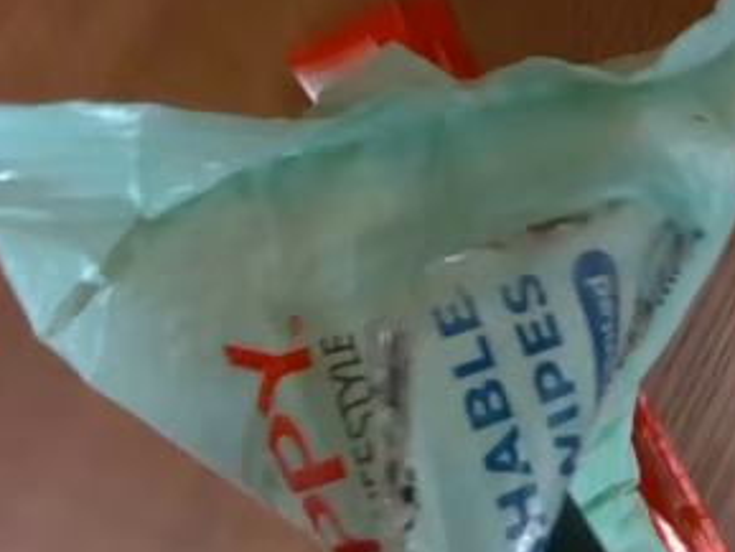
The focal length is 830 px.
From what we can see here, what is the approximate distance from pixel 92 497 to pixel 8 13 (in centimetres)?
9.2

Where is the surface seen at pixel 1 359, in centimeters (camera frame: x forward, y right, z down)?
(16.3, -6.6, 1.5)

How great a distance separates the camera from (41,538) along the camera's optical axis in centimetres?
16.4

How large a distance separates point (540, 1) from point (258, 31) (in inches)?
2.30

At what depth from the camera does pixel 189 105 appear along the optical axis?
0.535ft

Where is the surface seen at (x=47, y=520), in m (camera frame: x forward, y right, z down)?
(0.164, -0.057, 0.044)

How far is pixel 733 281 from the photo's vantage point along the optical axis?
6.68 inches

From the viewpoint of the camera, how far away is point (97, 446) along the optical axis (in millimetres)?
164

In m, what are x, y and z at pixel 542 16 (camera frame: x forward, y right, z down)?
(0.166, 0.037, -0.054)

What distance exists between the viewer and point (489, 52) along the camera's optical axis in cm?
16.6

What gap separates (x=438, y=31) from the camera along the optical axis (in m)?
0.164

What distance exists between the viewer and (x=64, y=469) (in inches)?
6.46

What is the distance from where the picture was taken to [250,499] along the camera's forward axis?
16.5 centimetres

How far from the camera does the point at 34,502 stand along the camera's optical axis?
164 millimetres

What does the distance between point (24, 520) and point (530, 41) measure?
0.133m
